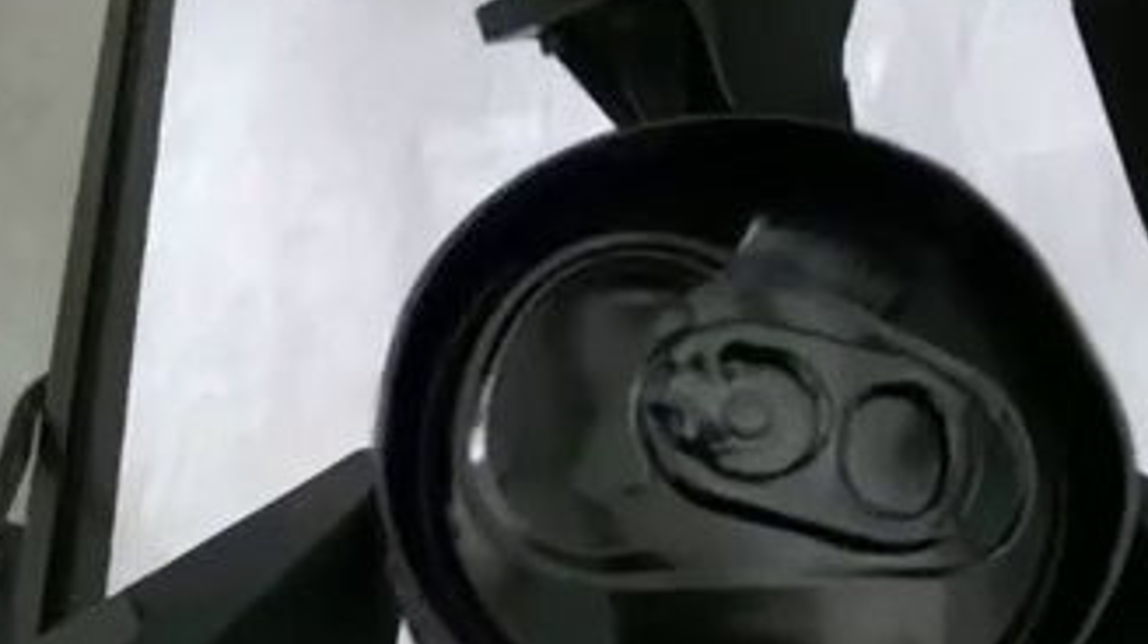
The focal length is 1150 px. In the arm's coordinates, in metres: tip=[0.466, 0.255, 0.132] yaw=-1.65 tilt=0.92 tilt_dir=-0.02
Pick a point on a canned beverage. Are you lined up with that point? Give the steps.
Canned beverage: at (754, 449)
Where the gripper would land if lowered straight down: (721, 525)
Gap right in the picture ≈ 0.002 m
Gap up in the picture ≈ -0.003 m
Picture right, in the arm's axes = (cos(yaw), sin(yaw)) = (cos(-1.65), sin(-1.65)) = (-0.079, -0.997)
Picture up, in the arm's axes = (-sin(yaw), cos(yaw)) = (0.997, -0.079)
Move = gap right × picture right + gap up × picture up = 0.002 × (-0.079, -0.997) + (-0.003) × (0.997, -0.079) = (-0.003, -0.002) m
New position = tip + move = (0.466, 0.255) + (-0.003, -0.002) = (0.463, 0.253) m
Distance to move = √((-0.003)² + (-0.002)²) = 0.004 m
Lined up (within 0.02 m)? 0.004 < 0.02, so yes
